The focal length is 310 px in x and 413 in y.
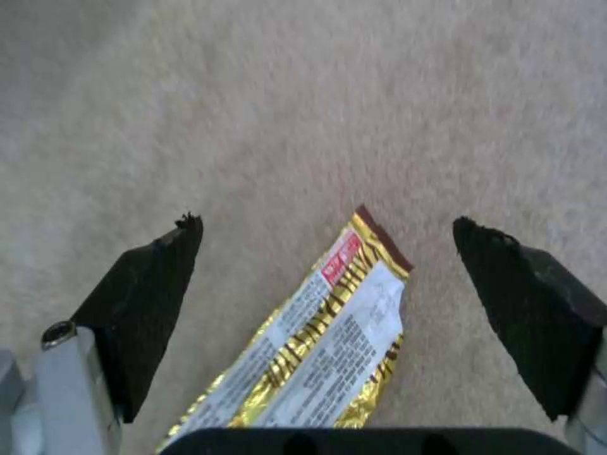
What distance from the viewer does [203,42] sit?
9.36 inches

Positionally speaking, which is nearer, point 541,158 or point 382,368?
point 382,368

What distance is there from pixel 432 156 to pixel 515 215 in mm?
61

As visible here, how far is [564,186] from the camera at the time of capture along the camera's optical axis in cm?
21.1

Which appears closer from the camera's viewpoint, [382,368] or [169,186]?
[382,368]

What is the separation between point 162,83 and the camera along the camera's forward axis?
0.226m

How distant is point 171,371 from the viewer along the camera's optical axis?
6.79 inches

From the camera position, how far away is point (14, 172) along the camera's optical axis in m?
0.204

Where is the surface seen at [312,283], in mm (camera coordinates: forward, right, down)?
(176, 4, 24)

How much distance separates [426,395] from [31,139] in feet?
0.935

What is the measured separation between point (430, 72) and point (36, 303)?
289 millimetres

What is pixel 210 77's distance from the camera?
0.751ft

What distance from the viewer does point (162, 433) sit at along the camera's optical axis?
0.163 metres

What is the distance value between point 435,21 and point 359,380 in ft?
0.724

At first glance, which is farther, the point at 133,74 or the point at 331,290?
the point at 133,74

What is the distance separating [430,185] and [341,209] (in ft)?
0.207

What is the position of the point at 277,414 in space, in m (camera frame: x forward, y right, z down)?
(0.156, -0.014, 0.071)

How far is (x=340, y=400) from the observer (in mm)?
158

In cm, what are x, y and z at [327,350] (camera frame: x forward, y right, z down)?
(16.5, 1.2, 4.9)

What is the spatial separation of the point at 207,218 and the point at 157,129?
0.211 feet

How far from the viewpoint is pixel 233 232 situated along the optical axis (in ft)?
0.642
